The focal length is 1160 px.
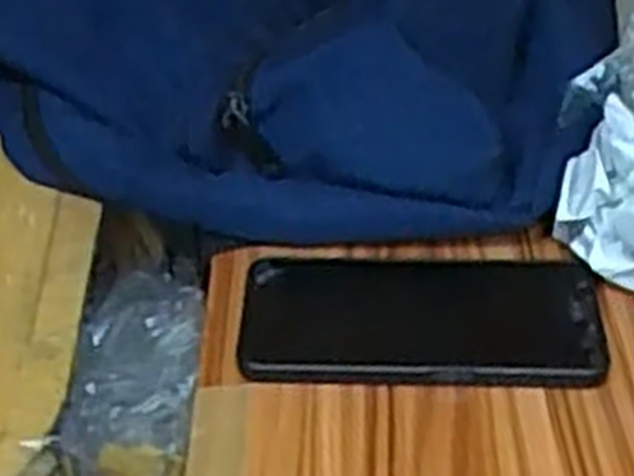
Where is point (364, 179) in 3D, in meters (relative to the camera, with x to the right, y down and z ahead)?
(0.025, -0.031, 0.601)

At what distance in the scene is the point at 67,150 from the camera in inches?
25.29

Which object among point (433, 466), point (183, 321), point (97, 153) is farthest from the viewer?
point (97, 153)

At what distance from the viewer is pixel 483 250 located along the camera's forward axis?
61.2 centimetres

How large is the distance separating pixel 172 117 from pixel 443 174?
6.09 inches

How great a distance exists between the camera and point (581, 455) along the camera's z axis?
1.660 feet

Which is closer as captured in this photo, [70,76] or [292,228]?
[292,228]

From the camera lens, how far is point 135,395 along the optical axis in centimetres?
55.5

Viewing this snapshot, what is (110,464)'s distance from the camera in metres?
0.545

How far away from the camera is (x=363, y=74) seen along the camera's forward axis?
1.923ft

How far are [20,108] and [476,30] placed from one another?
26.9 cm

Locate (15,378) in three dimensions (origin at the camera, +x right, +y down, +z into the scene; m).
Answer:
(-0.140, 0.065, 0.543)

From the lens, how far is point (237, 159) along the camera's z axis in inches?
24.28

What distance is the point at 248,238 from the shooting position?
0.616 meters

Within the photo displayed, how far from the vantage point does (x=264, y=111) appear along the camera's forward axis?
23.50 inches

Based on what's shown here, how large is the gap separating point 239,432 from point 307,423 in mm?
31

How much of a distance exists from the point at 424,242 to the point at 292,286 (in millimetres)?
75

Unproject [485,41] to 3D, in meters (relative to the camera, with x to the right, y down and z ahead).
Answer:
(0.096, -0.111, 0.655)

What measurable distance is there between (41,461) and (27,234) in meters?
0.162

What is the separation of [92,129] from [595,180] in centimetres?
27.2

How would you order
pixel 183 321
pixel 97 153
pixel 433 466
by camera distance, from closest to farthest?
1. pixel 433 466
2. pixel 183 321
3. pixel 97 153

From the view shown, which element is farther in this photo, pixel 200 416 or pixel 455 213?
pixel 455 213
